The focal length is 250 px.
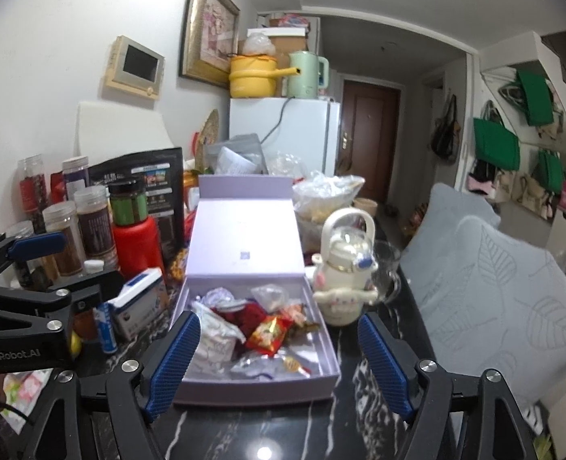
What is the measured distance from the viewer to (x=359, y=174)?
3.819 metres

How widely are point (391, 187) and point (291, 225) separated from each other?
368.1cm

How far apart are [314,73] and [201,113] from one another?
0.544 metres

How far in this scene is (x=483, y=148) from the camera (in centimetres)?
125.7

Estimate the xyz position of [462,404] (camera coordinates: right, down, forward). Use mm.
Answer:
(65, 61, 55)

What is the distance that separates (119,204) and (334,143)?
0.943 metres

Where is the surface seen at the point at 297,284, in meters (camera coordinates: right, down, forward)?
(0.027, 0.102, 0.458)

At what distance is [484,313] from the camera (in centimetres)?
35.6

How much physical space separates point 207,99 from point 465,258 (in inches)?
44.60

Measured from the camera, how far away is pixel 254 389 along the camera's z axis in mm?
248

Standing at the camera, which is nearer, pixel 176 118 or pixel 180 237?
pixel 180 237

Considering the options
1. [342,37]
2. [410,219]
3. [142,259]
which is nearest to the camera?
[142,259]

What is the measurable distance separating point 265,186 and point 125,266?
1.164ft

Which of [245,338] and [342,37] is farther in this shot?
[342,37]

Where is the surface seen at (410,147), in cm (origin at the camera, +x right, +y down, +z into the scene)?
(176.8, -116.6, 302.0)

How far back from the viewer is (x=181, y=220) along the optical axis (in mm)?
529

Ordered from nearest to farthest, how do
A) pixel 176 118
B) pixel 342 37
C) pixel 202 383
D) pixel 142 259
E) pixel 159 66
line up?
pixel 202 383 → pixel 142 259 → pixel 159 66 → pixel 176 118 → pixel 342 37

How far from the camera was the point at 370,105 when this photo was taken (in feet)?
11.086

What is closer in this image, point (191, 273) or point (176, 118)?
point (191, 273)

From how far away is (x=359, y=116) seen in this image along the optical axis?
3.484m

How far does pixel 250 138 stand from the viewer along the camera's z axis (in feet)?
2.264

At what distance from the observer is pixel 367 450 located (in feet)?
0.653

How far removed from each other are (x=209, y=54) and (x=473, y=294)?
119.6 centimetres
